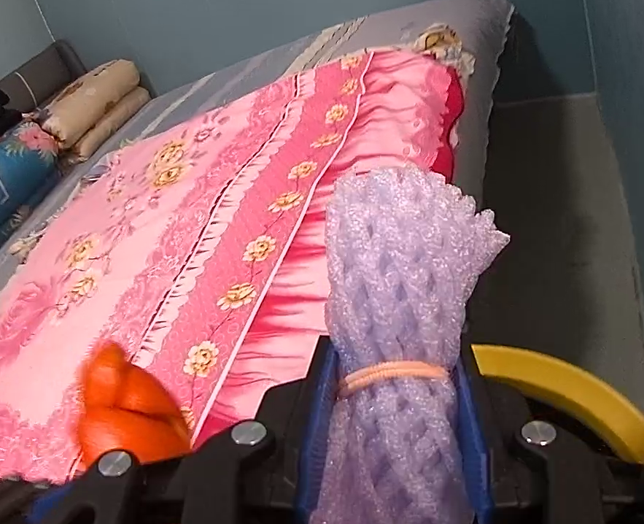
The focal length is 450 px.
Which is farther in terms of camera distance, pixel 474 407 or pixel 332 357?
pixel 332 357

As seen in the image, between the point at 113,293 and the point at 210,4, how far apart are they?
1565mm

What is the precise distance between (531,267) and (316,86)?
0.65 meters

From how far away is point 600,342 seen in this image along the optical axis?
2.479 feet

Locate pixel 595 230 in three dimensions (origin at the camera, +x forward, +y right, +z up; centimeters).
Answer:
(95.5, 66.8, 7.0)

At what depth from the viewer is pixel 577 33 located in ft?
4.09

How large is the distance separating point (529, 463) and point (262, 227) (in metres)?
0.58

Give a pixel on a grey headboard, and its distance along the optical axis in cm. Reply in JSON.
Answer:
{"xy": [49, 67], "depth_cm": 212.4}

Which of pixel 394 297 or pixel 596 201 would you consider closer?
pixel 394 297

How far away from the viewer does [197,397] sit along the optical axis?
44.7 cm

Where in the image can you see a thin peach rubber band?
(392, 371)

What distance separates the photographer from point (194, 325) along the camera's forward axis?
544 millimetres

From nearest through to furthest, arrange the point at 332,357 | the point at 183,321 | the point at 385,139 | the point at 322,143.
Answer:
1. the point at 332,357
2. the point at 183,321
3. the point at 385,139
4. the point at 322,143

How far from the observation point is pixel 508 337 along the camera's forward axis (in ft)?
2.86

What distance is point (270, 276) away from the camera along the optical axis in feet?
1.79

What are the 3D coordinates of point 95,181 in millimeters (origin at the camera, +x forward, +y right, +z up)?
(1306, -744, 244)

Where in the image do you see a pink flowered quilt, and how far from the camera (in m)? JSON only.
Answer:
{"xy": [216, 228], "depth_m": 0.694}

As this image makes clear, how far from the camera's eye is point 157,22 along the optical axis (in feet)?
6.21

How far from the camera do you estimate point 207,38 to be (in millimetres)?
1867

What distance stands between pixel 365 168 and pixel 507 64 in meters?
1.22
